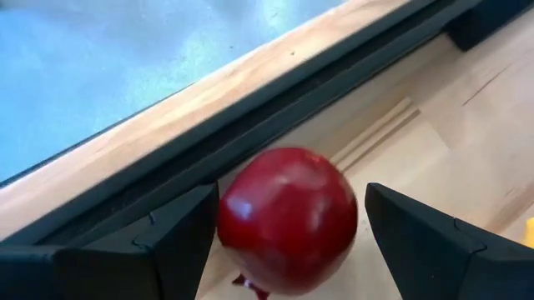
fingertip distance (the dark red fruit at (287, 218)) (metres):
0.024
